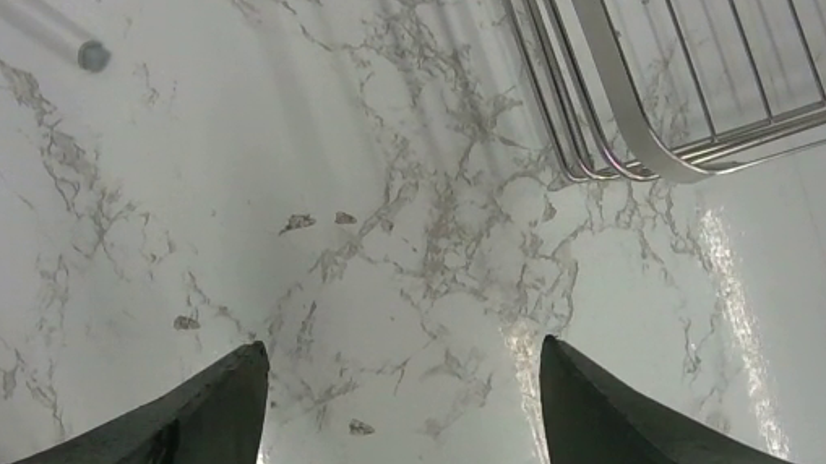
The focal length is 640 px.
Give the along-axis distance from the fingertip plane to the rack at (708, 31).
0.205 metres
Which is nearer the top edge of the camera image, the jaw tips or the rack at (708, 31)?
the rack at (708, 31)
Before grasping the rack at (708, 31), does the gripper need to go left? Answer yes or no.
no
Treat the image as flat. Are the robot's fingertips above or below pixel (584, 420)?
above
